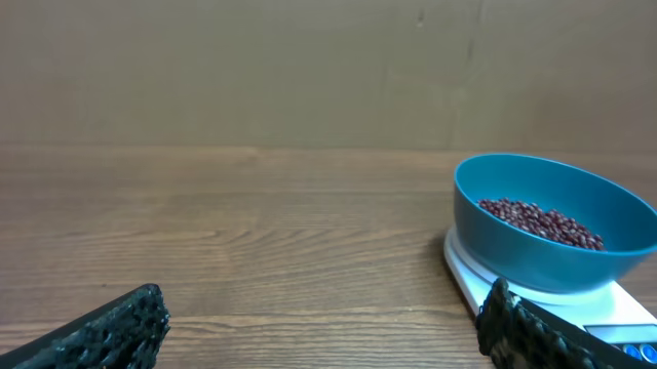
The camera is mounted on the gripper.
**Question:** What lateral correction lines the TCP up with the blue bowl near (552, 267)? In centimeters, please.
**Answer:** It's 17.2 cm to the right.

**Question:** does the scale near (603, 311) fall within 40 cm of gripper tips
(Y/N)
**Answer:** Y.

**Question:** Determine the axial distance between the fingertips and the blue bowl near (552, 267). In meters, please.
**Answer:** Approximately 0.130 m.

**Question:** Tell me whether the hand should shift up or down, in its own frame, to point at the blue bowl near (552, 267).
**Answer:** The gripper should go down.

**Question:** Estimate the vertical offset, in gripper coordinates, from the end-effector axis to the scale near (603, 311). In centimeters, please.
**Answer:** You'd move 15.7 cm down.

